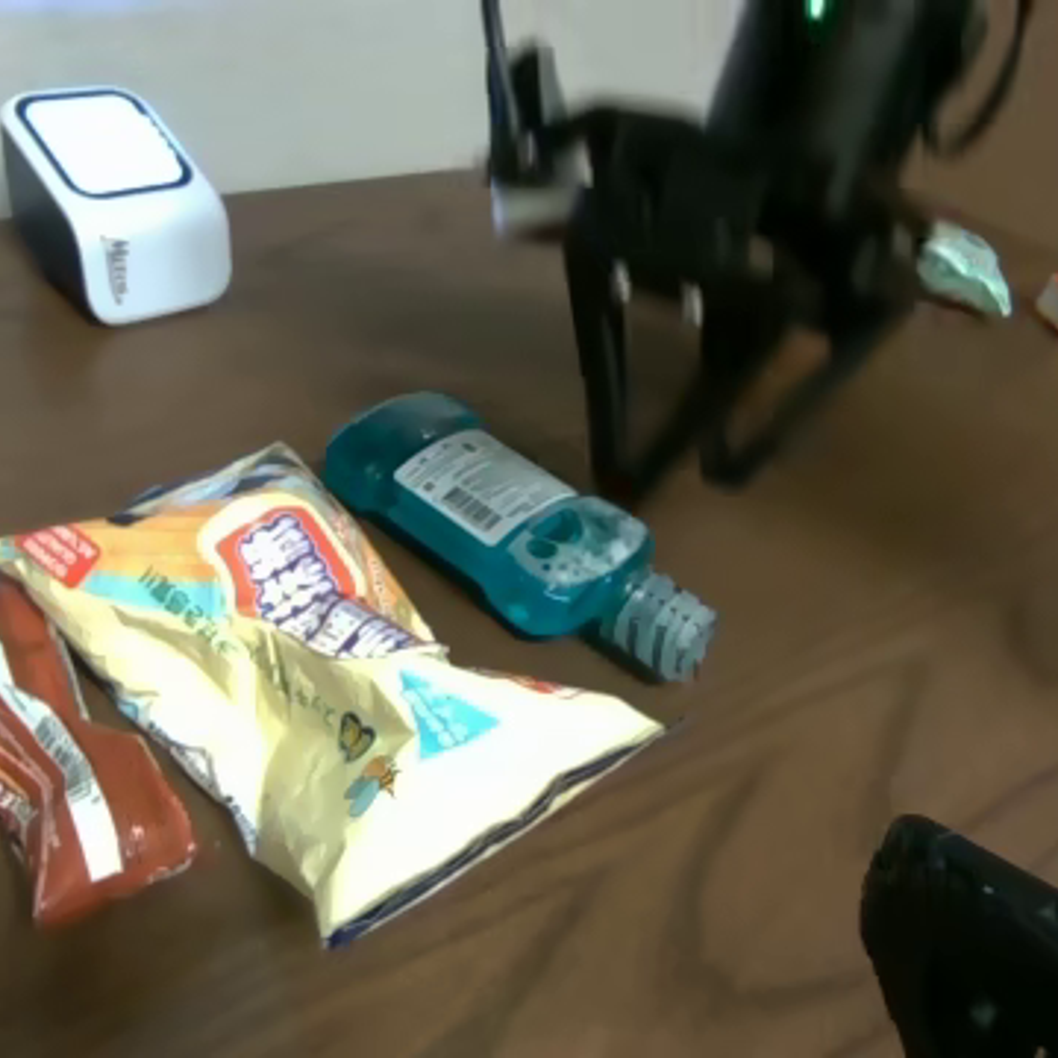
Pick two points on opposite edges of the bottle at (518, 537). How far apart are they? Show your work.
True size ≈ 17.3 cm
Opposite edges: (349, 425), (702, 658)
Size in the image = √((702 − 349)² + (658 − 425)²) = 423 px
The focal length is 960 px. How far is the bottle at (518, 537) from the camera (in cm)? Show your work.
Depth = focal length × true size / size in the image = 960 × 17.3 / 423 = 39.3 cm
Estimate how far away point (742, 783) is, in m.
0.338
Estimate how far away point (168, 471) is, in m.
0.429
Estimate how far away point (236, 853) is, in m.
0.290
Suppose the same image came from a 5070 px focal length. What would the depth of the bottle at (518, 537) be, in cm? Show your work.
Depth = focal length × true size / size in the image = 5070 × 17.3 / 423 = 207.4 cm
